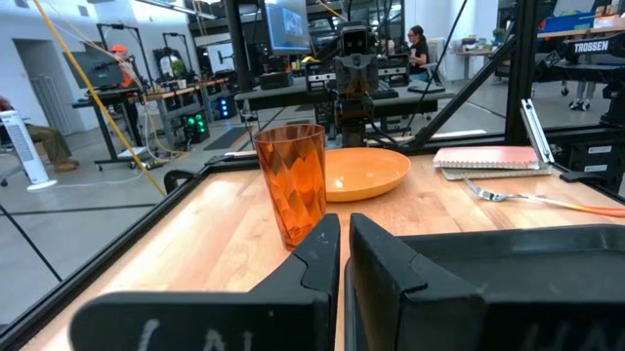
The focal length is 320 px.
fingertip-to-amber cup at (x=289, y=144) distance	25.4 centimetres
